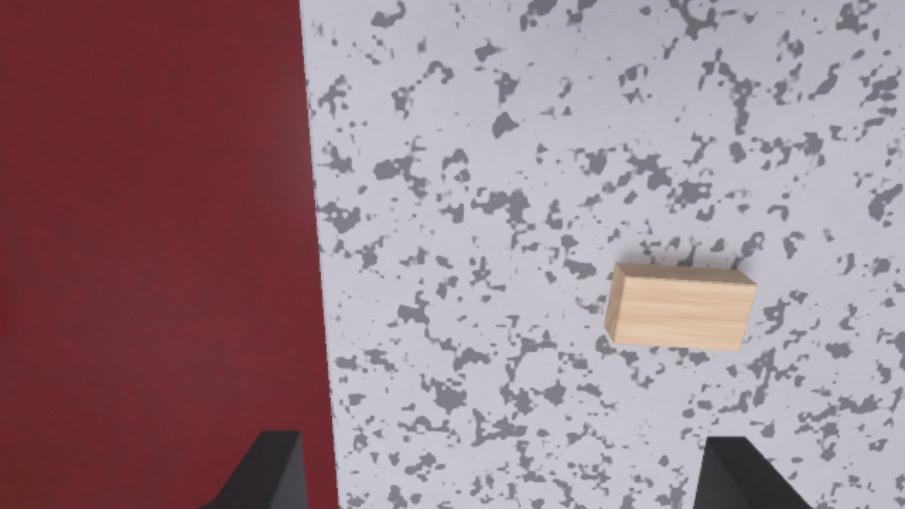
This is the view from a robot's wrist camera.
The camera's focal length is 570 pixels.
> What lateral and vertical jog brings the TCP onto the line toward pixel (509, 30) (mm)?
Right: 16 millimeters, then up: 87 millimeters.
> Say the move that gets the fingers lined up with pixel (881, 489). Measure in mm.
Right: 257 millimeters, then down: 180 millimeters.
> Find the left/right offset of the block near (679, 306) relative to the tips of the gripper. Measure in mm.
Right: 105 millimeters.
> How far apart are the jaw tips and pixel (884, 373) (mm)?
323 millimeters.
